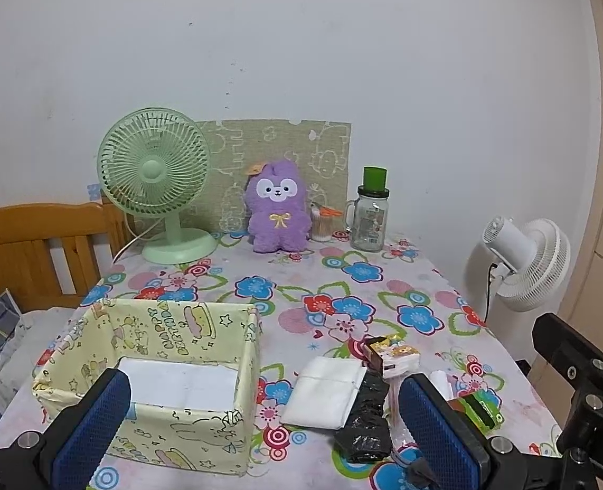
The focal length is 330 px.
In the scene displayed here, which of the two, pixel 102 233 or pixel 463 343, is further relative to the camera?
pixel 102 233

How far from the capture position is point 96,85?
62.5cm

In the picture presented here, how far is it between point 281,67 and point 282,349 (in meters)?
0.63

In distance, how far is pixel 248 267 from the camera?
63.5 cm

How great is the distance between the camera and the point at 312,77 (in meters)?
0.71

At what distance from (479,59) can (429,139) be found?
1.034 ft

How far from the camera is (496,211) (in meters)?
0.91

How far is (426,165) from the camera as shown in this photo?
0.83m

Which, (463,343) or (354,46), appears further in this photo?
(354,46)

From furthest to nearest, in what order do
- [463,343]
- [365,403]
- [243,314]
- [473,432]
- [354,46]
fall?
1. [354,46]
2. [463,343]
3. [243,314]
4. [365,403]
5. [473,432]

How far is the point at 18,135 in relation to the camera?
2.016 feet

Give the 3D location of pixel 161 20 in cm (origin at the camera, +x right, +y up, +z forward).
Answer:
(-30.9, 55.6, 59.3)

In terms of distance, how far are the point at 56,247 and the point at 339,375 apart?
87.2 cm

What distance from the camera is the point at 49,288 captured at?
77.1 centimetres

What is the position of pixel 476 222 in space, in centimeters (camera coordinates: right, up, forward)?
(54.8, 8.3, 91.1)

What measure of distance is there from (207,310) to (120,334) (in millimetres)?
124

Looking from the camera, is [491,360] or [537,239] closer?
[491,360]

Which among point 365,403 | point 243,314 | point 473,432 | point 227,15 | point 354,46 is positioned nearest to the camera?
point 473,432

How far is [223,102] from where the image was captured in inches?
27.80

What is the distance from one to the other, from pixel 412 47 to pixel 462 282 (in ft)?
2.40

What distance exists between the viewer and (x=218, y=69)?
67.2 cm

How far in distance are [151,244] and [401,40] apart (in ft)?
2.62

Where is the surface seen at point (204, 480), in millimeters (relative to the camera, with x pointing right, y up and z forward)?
(-84, -214, 229)
